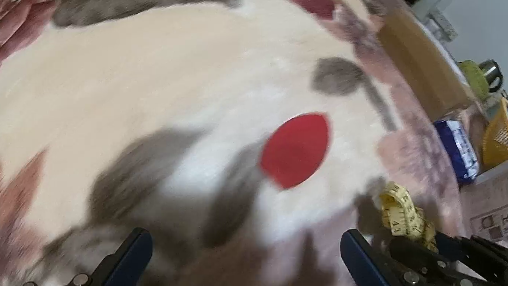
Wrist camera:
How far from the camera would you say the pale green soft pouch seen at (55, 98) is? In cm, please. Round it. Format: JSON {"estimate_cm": null}
